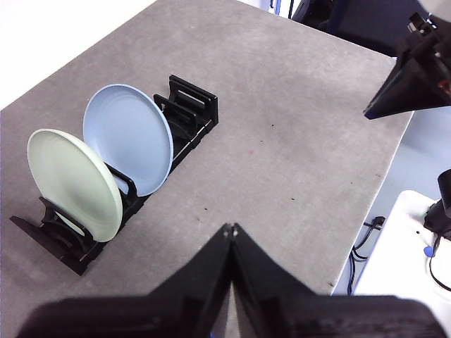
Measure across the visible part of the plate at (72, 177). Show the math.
Actual size ≈ 19.0 cm
Edges: (29, 140), (121, 218)
Size in the image = √((121 − 29)² + (218 − 140)²) = 121 px
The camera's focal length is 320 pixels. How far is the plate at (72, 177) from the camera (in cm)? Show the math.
Depth = focal length × actual size / size in the image = 320 × 19.0 / 121 = 50.2 cm
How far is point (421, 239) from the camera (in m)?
0.567
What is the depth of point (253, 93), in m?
0.766
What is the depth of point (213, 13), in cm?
94.9
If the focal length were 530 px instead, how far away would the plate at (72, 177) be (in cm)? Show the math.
Depth = focal length × actual size / size in the image = 530 × 19.0 / 121 = 83.2 cm
